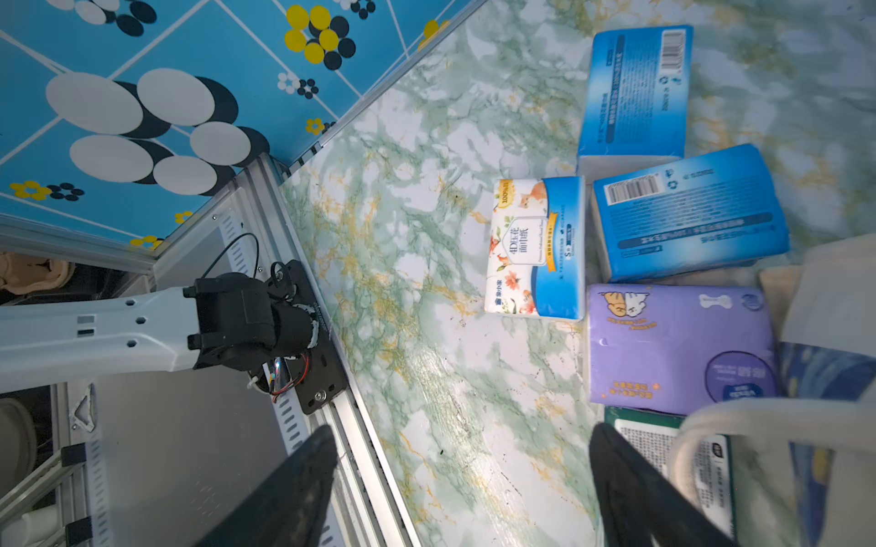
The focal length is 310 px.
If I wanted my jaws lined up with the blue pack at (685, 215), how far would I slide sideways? 191 mm right
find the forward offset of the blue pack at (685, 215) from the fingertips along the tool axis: about 187 mm
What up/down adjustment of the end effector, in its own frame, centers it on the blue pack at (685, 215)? 10 mm up
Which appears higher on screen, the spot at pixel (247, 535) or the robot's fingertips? the robot's fingertips
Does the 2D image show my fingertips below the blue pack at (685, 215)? yes
